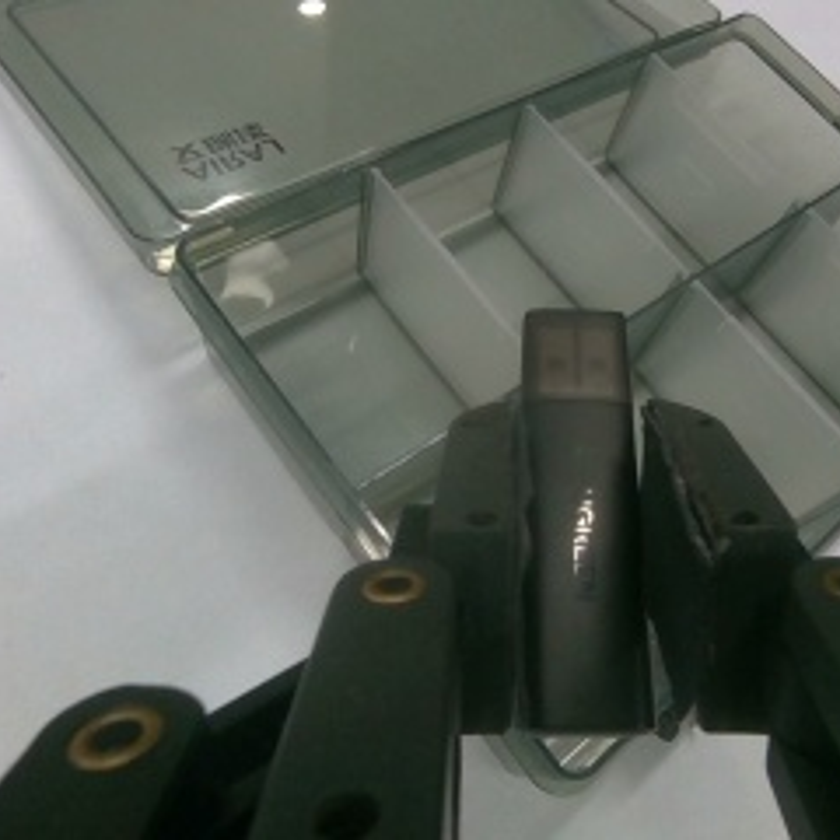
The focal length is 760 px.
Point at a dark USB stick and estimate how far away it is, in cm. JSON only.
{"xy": [586, 677], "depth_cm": 8.2}
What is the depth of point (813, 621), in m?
0.07
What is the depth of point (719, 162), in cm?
21.9
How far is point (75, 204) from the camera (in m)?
0.20
